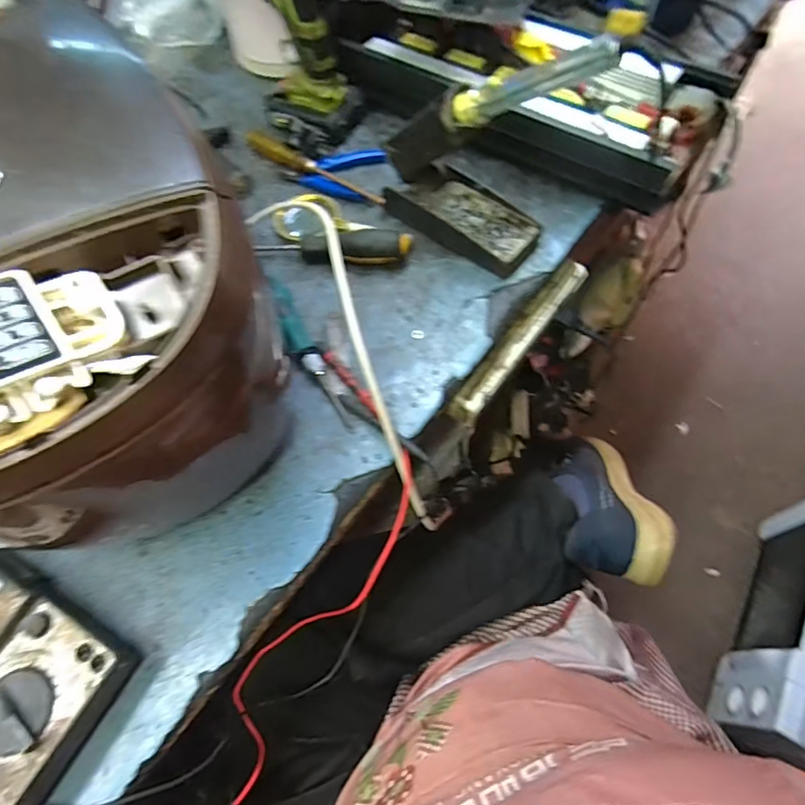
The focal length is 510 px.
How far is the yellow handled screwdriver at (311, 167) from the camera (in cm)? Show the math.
Edge pixels: (247, 135), (382, 206)
Real size parallel to the image plane ≈ 17.5 cm
Apparent size = √((382 − 247)² + (206 − 135)²) = 153 px
Distance = focal length × real size ÷ apparent size = 510 × 17.5 ÷ 153 = 58.3 cm
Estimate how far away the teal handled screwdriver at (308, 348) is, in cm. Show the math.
Edge pixels: (270, 277), (348, 429)
Real size parallel to the image plane ≈ 15.7 cm
Apparent size = √((348 − 270)² + (429 − 277)²) = 171 px
Distance = focal length × real size ÷ apparent size = 510 × 15.7 ÷ 171 = 46.8 cm
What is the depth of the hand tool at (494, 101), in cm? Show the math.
Edge pixels: (388, 156), (608, 37)
Real size parallel to the image plane ≈ 20.5 cm
Apparent size = √((608 − 388)² + (156 − 37)²) = 250 px
Distance = focal length × real size ÷ apparent size = 510 × 20.5 ÷ 250 = 41.8 cm
